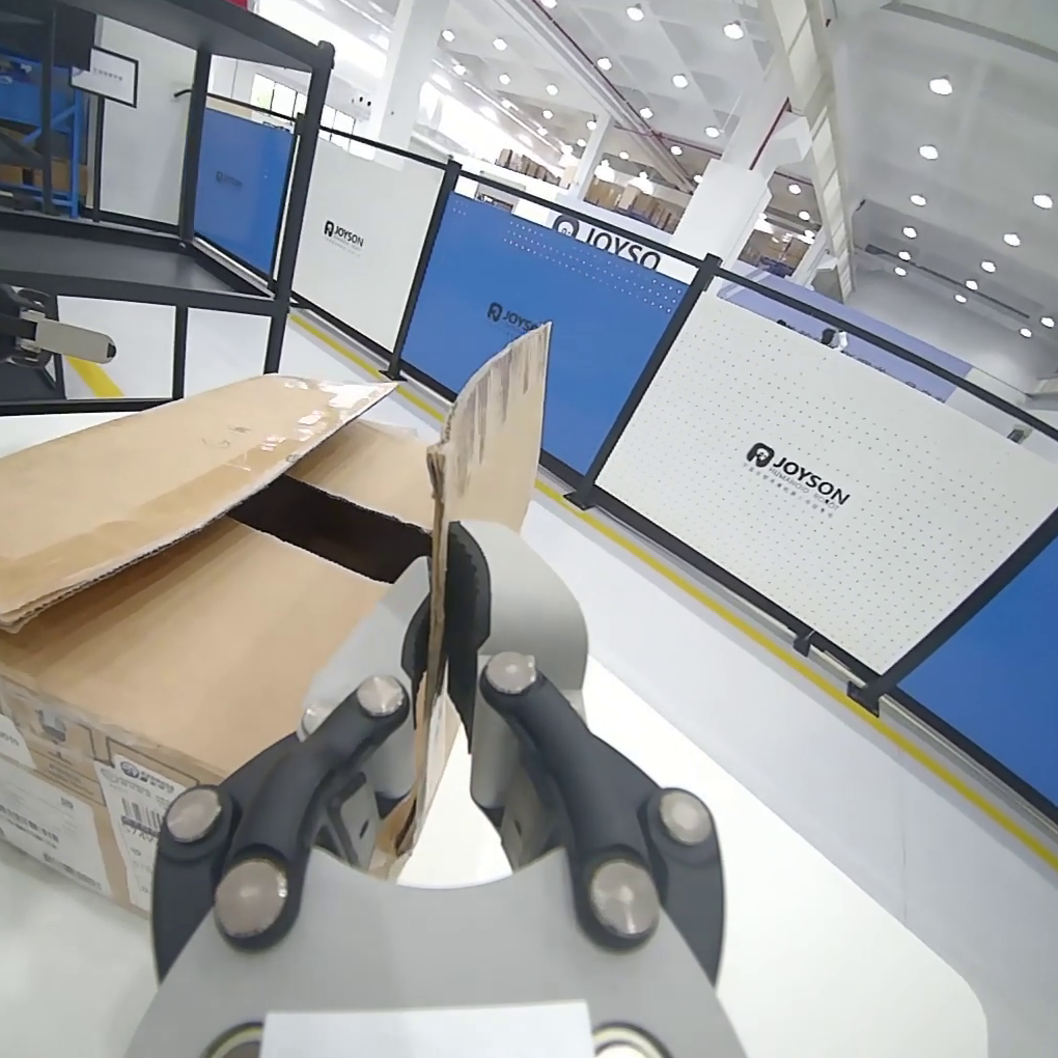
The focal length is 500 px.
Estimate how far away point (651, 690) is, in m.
1.540
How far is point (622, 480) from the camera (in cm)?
248.8
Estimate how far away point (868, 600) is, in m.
1.937
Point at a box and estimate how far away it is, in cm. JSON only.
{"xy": [40, 699], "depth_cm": 15.2}
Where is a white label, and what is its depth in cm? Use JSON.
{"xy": [543, 1041], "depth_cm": 4.8}
